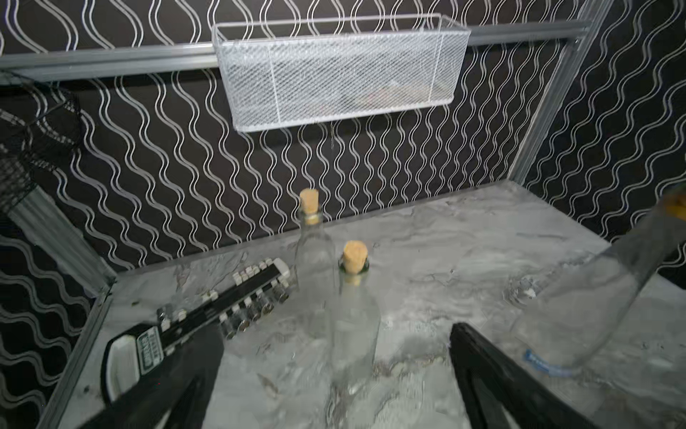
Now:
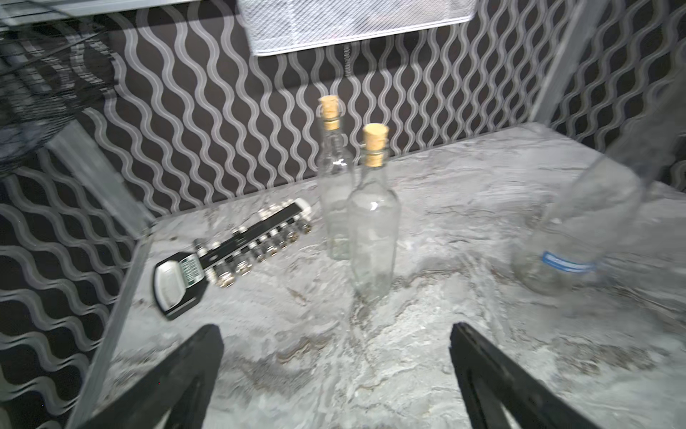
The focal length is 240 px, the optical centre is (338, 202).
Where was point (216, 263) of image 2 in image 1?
[179, 340]
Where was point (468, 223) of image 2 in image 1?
[451, 295]
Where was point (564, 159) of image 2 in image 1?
[540, 224]
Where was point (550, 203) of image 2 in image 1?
[528, 275]
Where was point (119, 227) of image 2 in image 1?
[74, 286]
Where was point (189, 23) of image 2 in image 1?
[171, 85]
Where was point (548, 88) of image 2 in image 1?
[523, 150]
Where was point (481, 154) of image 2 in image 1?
[462, 215]
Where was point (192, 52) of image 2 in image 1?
[171, 112]
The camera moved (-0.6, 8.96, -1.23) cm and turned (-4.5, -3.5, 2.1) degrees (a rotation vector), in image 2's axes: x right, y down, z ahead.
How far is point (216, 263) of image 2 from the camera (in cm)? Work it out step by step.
Same point in image 1: (179, 340)
Lens distortion: small, but non-square pixels can throw off triangulation
Depth by eye ≈ 45.3 cm
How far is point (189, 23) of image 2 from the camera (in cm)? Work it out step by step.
Same point in image 1: (171, 85)
Lens distortion: small, but non-square pixels can throw off triangulation
Depth by eye ≈ 42.9 cm
